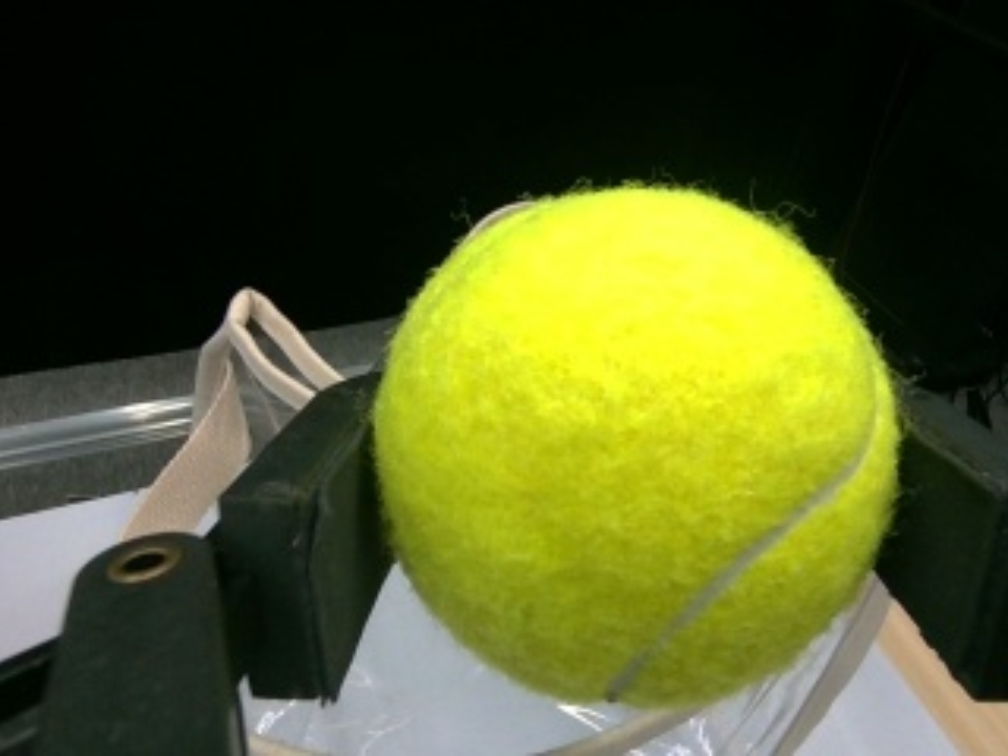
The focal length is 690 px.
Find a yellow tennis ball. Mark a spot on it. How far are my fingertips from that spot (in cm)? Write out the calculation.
Where the fingertips would meet: at (616, 416), depth ≈ 11.2 cm
Yellow tennis ball: at (637, 452), depth ≈ 6.4 cm
Ahead = object depth − fingertip depth = 6.4 − 11.2 = -4.8 cm
Right of the fingertips ≈ -0.2 cm
Down from the fingertips ≈ 0.0 cm
Total distance = √(ahead² + right² + down²) = √((-4.8)² + (-0.2)² + 0.0²) = 4.8 cm
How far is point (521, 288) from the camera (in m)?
0.07
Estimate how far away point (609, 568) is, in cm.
6.6
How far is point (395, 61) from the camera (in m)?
0.99
